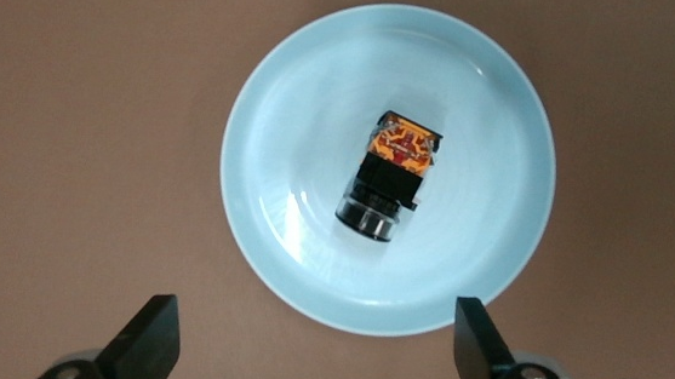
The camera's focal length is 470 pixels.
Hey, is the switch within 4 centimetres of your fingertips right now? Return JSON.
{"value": false}
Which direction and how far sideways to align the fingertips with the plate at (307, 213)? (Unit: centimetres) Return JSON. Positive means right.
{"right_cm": -1.3}
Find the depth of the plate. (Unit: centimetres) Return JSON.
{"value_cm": 27.8}
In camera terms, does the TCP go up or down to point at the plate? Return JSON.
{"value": "up"}
